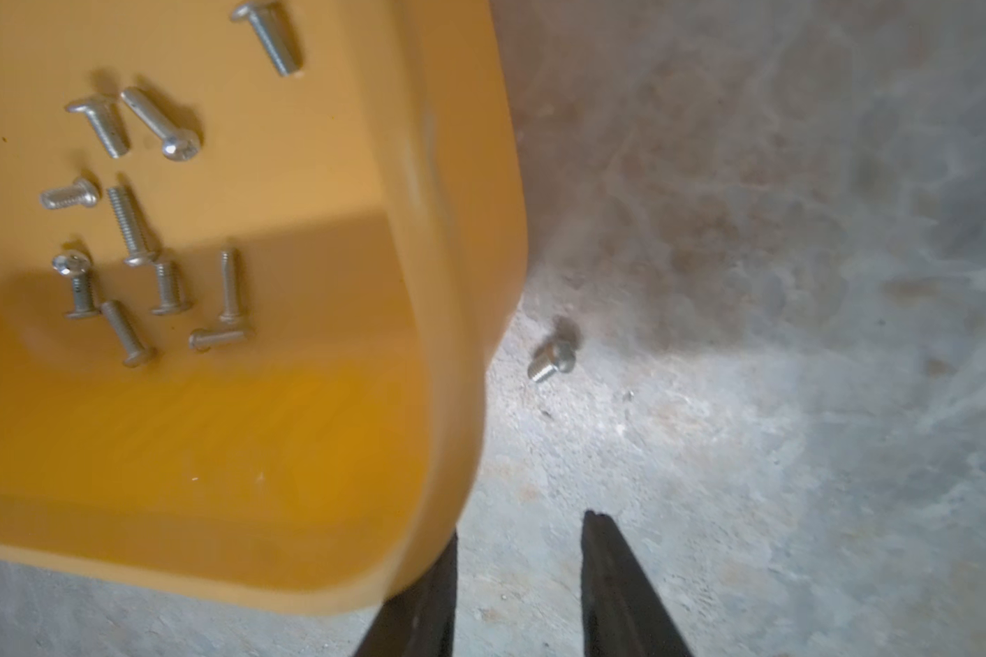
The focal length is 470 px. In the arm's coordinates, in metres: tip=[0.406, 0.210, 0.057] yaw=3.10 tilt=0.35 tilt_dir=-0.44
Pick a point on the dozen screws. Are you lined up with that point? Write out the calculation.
Dozen screws: pixel (126, 221)
Going straight down, the gripper lands at: (568, 415)
Gap right in the picture: about -0.149 m
Gap up in the picture: about 0.042 m
Picture right, in the arm's axes = (cos(yaw), sin(yaw)) = (cos(3.10), sin(3.10)) = (-0.999, 0.042)
Picture up, in the arm's axes = (-sin(yaw), cos(yaw)) = (-0.042, -0.999)
Move = gap right * picture right + gap up * picture up = -0.149 * (-0.999, 0.042) + 0.042 * (-0.042, -0.999) = (0.147, -0.048) m
Target = tip + move = (0.406, 0.210) + (0.147, -0.048) = (0.553, 0.162) m
Length of the move = sqrt(0.147^2 + (-0.048)^2) = 0.155 m
Lined up (within 0.02 m)? 0.155 >= 0.02, so no
